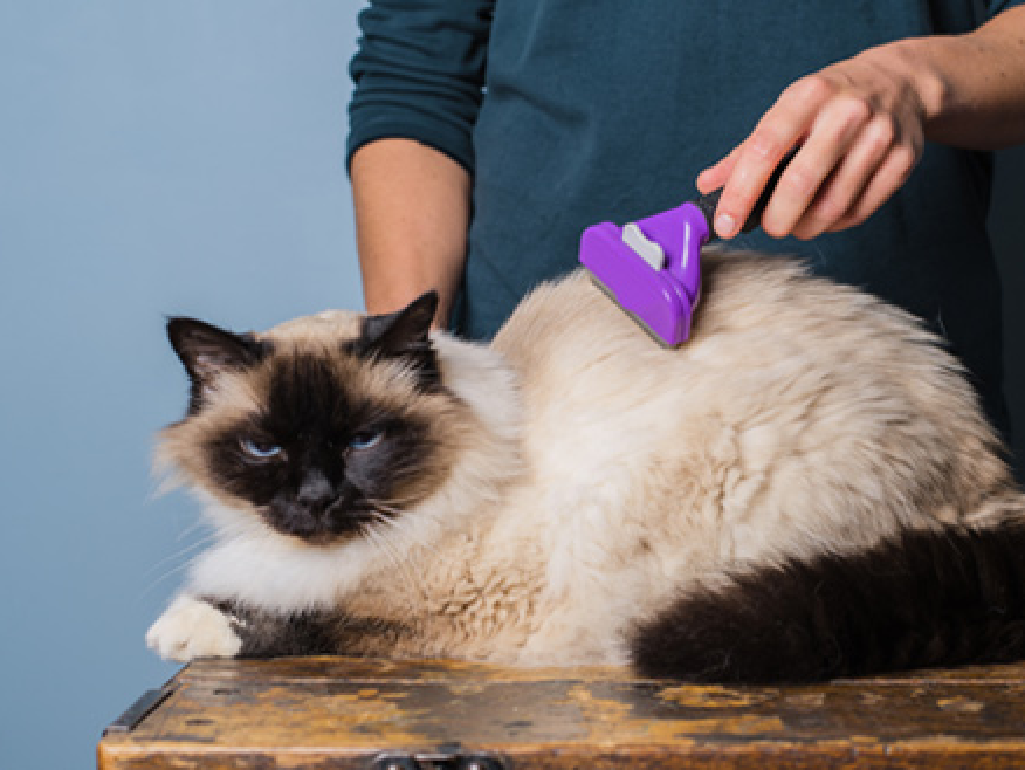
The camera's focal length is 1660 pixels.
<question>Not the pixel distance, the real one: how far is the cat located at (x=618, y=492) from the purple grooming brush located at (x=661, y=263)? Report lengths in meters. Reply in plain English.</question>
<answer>0.104 m or so.</answer>
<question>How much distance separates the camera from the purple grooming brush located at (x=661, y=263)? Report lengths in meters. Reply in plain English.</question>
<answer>It's roughly 0.744 m from the lens.</answer>
